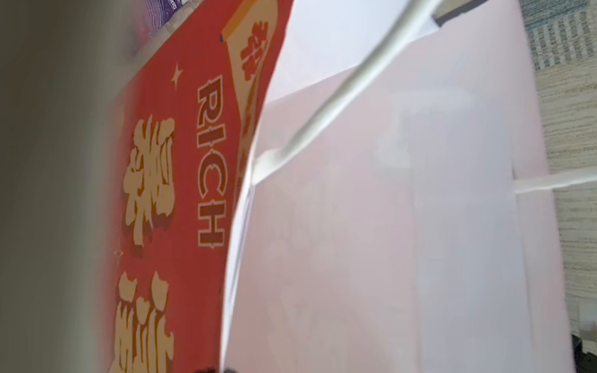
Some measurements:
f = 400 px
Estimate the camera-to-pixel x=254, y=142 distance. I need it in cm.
9.6
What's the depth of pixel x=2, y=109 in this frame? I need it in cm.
26.3
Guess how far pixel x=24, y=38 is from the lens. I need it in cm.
27.6
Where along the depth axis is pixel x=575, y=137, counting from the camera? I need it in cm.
72.7
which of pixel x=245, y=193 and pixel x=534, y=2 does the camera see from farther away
pixel x=534, y=2
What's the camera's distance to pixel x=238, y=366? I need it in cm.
19.7
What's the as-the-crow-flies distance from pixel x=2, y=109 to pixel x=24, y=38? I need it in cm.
5.8
